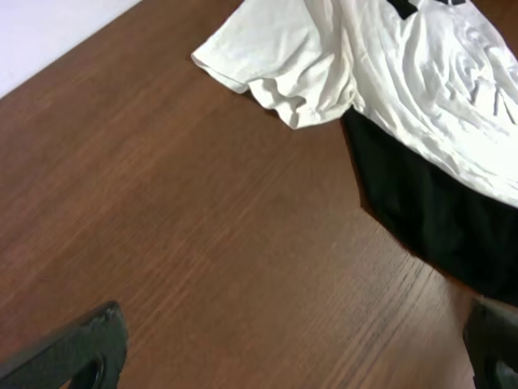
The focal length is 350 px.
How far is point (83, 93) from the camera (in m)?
0.34
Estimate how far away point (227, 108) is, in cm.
36.1
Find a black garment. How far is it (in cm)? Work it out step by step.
Position in the image: (499, 247)
Edges: (461, 281), (505, 204)
Size in the image = sqrt((505 - 461)**2 + (281 - 204)**2) = 89 px
Physical size ~ 9.1 cm
Depth = focal length * physical size / size in the image = 350 * 9.1 / 89 = 35.8 cm
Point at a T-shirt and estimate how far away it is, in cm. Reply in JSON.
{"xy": [418, 65], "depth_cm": 39.3}
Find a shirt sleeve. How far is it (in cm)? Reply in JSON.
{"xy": [276, 54], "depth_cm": 39.1}
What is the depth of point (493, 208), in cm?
35.3
